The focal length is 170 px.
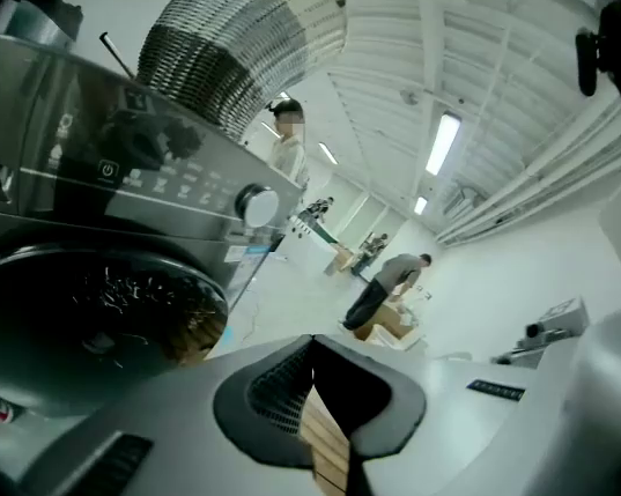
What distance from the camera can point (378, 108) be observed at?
2090 mm

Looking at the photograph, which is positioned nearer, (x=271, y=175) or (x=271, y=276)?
(x=271, y=175)

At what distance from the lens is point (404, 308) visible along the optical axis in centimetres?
217.7

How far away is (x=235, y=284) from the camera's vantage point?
0.345m

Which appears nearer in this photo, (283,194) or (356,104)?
(283,194)

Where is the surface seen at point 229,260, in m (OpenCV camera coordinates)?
(-0.141, 0.022, 0.287)

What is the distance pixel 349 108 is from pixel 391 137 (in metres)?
0.877

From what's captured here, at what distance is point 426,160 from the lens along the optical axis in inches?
87.17

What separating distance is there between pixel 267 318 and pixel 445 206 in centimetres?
386.9

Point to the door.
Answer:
(89, 316)

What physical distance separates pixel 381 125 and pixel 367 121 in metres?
0.288

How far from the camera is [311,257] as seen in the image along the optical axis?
317.2 cm

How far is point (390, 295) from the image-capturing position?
2.194 m

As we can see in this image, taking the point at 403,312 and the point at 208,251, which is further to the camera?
the point at 403,312

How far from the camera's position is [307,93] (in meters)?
2.738

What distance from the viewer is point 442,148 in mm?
1528

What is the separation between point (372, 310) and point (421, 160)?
2.384 meters

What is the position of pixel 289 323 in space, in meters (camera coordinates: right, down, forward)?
(-0.212, 0.770, 1.690)
